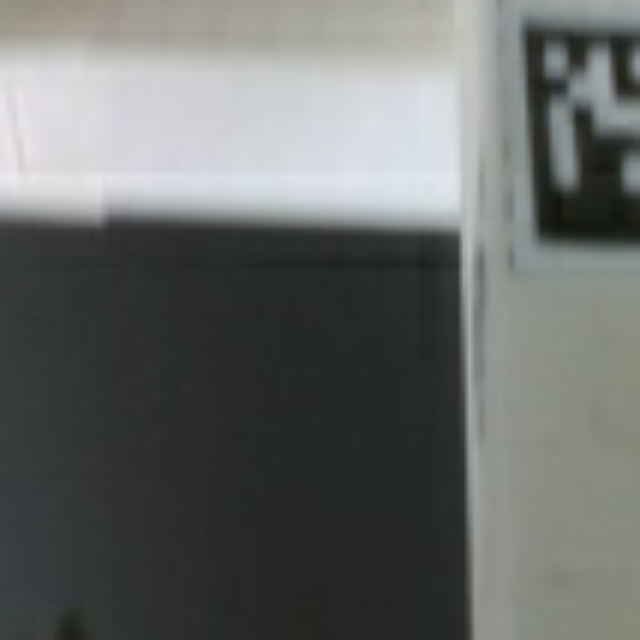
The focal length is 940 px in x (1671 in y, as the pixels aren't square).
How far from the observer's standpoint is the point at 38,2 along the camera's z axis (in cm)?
19.0

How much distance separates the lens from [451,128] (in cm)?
17.8

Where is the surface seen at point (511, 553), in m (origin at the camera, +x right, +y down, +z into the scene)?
(0.016, 0.011, 0.079)

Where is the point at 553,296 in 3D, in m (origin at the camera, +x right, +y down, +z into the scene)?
(0.022, -0.001, 0.089)

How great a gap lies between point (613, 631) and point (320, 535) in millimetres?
200

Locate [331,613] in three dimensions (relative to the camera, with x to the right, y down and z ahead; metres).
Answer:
(0.004, 0.049, 0.285)

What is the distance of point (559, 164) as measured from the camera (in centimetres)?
9.5

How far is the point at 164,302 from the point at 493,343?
0.17 meters

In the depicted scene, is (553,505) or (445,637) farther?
(445,637)

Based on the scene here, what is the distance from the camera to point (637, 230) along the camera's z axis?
91 mm

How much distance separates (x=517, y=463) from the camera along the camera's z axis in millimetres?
82

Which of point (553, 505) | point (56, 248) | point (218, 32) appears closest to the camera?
point (553, 505)

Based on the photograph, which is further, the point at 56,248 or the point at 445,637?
the point at 445,637

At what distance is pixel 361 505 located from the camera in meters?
0.27

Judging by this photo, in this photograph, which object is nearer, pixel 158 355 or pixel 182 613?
pixel 158 355

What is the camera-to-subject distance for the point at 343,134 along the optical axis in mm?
182

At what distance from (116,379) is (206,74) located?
0.09 metres

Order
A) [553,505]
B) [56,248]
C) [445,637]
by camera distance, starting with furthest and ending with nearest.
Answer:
[445,637]
[56,248]
[553,505]

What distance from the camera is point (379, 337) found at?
0.795ft

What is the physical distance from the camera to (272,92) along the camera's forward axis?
180 millimetres

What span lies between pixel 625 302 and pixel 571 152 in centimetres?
1.2

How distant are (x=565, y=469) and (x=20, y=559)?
0.769ft
